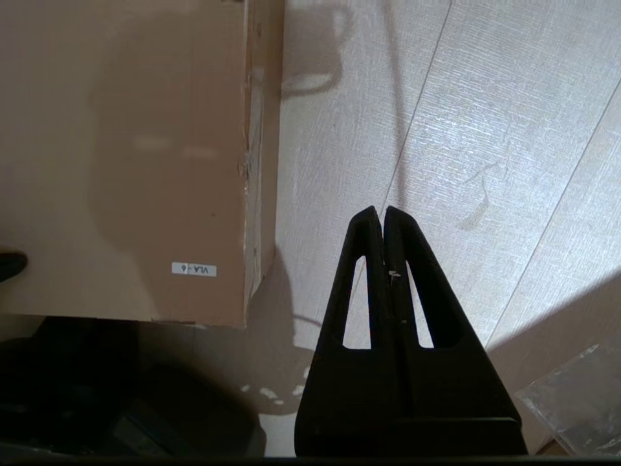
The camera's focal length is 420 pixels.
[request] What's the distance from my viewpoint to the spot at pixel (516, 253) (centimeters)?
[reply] 50
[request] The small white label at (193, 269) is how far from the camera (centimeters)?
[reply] 39
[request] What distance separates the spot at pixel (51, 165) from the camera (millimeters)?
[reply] 377
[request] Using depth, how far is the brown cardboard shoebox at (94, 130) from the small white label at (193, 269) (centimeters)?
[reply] 14
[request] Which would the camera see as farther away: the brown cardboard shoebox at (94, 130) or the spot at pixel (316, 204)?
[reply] spot at pixel (316, 204)
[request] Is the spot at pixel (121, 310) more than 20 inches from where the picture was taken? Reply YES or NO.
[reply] NO
